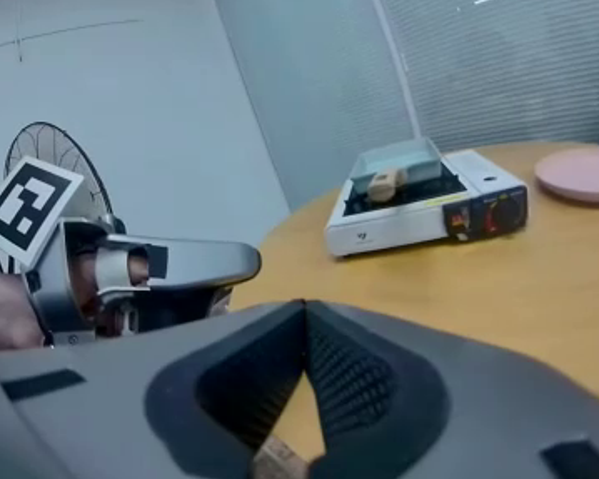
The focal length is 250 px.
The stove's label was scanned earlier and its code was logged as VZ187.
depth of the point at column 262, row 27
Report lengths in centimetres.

111.9

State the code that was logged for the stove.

VZ187

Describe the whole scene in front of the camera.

A wooden table holds a portable stove with a light blue-green rectangular pan on it, and a pink plate sits to the right. Gripper jaws fill the bottom of the view, and another grey gripper device with a black-and-white square marker is on the left. Behind the table are a pale wall and window blinds.

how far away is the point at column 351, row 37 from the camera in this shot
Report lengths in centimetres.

88.2

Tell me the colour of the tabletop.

The tabletop is a yellowish-brown wood colour.

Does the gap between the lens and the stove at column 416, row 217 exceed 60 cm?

No

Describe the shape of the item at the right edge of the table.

It is round and shallow, like a disc.

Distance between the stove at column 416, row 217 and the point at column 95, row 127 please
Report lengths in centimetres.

167.9

